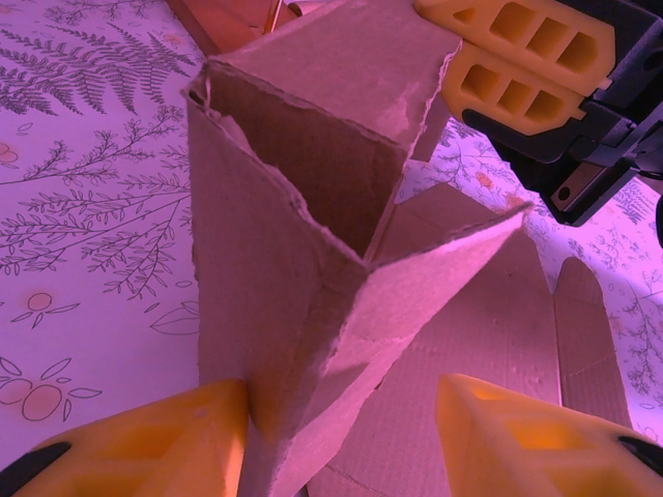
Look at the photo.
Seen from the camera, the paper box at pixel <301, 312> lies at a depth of 5.9 centimeters.
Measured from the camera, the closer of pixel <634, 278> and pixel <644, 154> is pixel <644, 154>.
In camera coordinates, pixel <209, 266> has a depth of 8.7 centimeters.
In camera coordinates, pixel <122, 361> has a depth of 16.2 centimeters.
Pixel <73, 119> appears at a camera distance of 23.3 centimeters.
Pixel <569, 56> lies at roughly 12.8 centimeters from the camera.
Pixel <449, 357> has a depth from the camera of 22.9 centimeters.
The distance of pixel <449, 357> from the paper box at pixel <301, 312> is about 19.1 centimeters.
